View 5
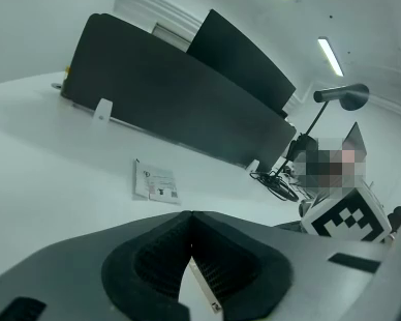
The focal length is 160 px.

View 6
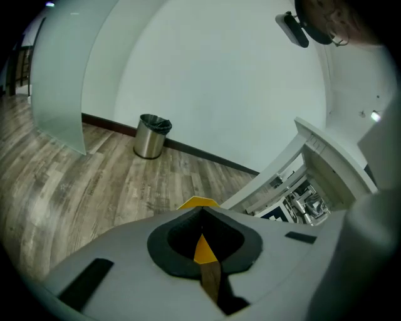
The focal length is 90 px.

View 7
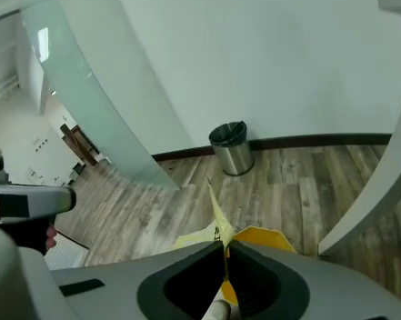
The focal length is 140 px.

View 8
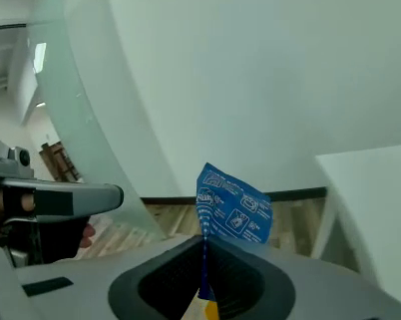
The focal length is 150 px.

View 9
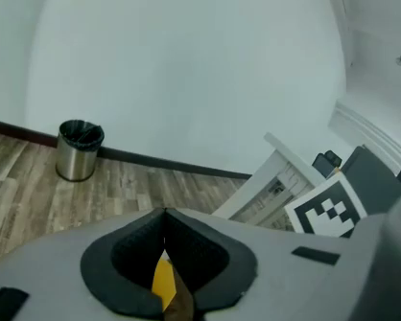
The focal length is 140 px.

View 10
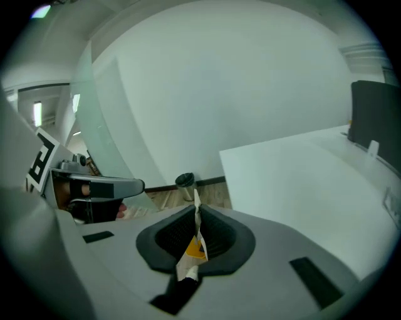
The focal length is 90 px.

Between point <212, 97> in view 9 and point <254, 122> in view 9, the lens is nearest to point <212, 97> in view 9.
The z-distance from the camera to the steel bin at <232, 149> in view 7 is 787 mm.
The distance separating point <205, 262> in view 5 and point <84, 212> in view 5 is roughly 158 mm.
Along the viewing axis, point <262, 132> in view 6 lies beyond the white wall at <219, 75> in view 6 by 515 mm.
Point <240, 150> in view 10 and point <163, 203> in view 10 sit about 1291 mm from each other.
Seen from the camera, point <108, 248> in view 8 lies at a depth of 1158 mm.
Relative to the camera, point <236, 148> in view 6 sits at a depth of 1232 mm.
